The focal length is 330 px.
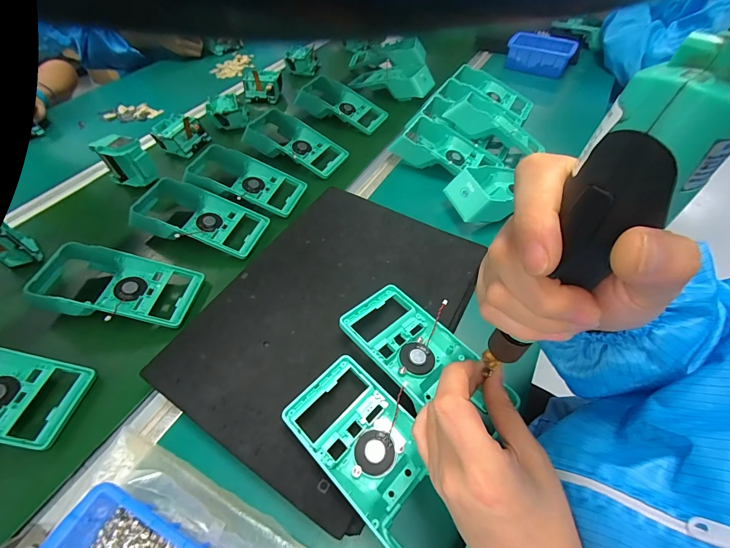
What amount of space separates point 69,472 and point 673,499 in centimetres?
47.7

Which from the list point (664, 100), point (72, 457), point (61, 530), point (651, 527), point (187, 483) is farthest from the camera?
point (72, 457)

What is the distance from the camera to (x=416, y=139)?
0.608 m

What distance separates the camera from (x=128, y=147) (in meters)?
0.511

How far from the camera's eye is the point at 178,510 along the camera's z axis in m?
0.281

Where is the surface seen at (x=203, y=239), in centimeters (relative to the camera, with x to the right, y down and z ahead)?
(-22.3, -4.7, 45.0)

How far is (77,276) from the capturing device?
44.0 centimetres

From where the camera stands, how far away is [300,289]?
388 mm

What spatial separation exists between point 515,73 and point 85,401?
101.2 centimetres

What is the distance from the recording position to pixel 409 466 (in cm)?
29.0

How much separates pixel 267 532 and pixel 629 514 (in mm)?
256

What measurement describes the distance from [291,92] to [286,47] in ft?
0.496

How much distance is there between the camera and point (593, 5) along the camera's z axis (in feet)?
2.629

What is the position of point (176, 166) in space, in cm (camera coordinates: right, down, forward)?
(-35.7, -20.3, 61.8)

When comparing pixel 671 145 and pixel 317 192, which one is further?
pixel 317 192

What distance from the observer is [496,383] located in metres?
0.238

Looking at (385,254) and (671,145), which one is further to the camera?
(385,254)

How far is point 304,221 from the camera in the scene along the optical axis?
452 millimetres

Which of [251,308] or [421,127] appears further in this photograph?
[421,127]

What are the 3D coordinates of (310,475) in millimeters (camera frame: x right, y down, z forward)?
(-47, 172, 278)

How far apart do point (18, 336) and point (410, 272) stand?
493mm

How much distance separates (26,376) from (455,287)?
1.552ft

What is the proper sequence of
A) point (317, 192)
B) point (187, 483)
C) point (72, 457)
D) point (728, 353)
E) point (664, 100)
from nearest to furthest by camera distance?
point (664, 100) → point (728, 353) → point (187, 483) → point (72, 457) → point (317, 192)
